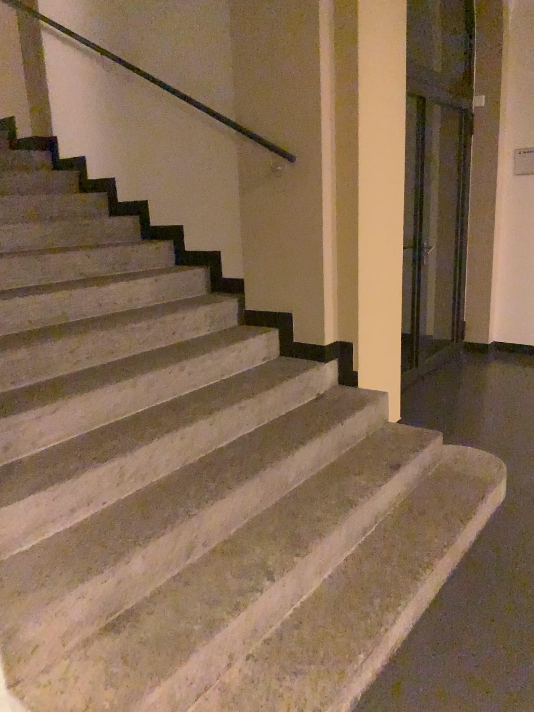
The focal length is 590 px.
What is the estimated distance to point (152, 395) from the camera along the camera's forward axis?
2562 millimetres

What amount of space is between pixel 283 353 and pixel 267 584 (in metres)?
1.57

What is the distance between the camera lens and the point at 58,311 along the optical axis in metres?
2.79

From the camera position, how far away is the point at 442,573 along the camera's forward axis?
7.09 feet

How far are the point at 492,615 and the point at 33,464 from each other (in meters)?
1.69

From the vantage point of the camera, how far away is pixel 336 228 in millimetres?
3057

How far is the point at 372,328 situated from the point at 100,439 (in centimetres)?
169

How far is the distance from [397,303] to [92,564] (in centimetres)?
247

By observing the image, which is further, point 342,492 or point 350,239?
point 350,239

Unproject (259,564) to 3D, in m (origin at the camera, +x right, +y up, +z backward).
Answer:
(-0.02, -0.71, -1.95)

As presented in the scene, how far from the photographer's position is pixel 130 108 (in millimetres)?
3771

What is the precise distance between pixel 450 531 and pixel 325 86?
2.08m

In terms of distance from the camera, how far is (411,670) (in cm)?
186

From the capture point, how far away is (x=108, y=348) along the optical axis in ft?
8.96

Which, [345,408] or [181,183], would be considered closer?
[345,408]

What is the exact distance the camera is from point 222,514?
6.89ft

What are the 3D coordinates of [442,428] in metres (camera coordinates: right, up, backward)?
(1.10, -0.50, -3.70)

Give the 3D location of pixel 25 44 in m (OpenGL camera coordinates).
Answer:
(-1.72, 2.17, -4.22)

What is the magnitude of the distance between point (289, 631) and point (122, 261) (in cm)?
229

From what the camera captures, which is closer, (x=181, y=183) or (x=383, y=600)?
(x=383, y=600)

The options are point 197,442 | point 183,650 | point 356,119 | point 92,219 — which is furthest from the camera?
point 92,219

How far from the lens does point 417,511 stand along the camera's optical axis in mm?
2520

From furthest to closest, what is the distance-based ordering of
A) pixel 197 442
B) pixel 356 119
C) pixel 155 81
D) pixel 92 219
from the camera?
pixel 92 219
pixel 155 81
pixel 356 119
pixel 197 442
